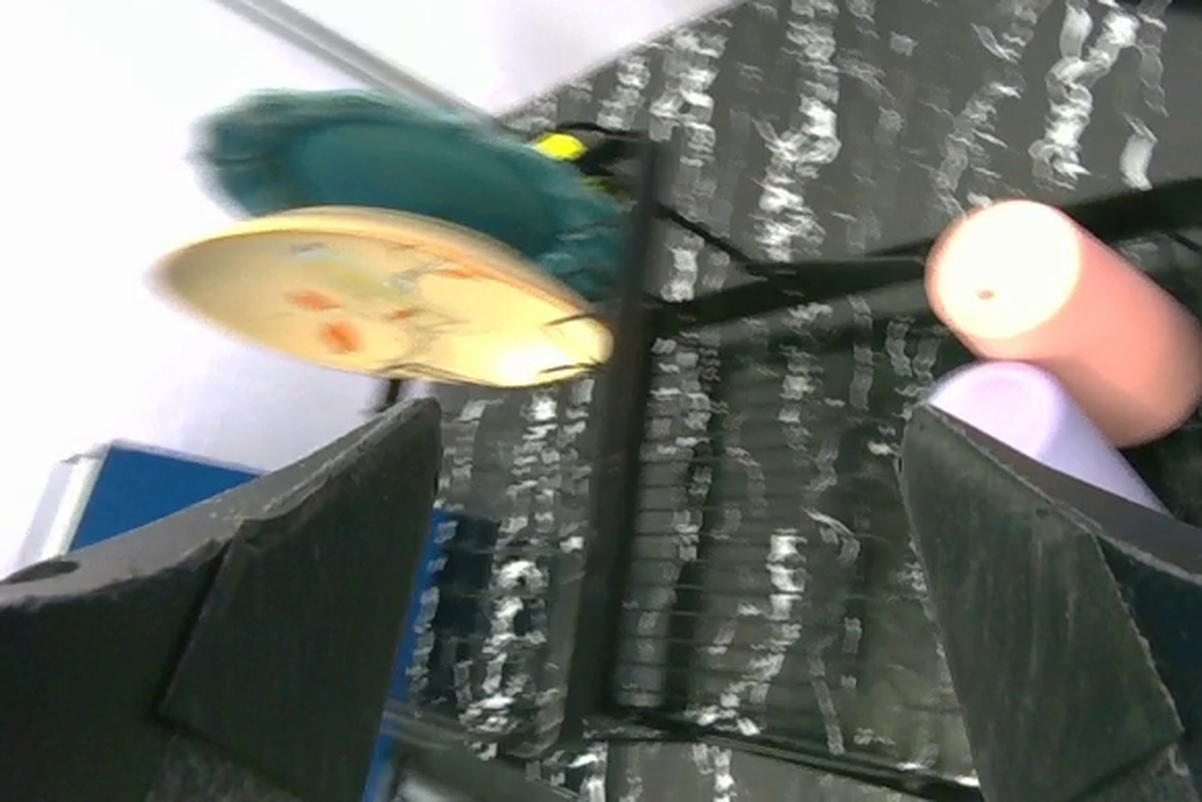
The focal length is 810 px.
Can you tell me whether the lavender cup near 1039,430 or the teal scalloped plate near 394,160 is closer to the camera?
The lavender cup

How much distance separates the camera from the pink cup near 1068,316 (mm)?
About 312 millimetres

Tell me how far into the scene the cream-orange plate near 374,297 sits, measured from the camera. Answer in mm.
About 402 millimetres

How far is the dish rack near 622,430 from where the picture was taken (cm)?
About 32.8 centimetres

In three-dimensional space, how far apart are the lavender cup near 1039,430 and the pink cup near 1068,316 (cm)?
About 4.6 centimetres

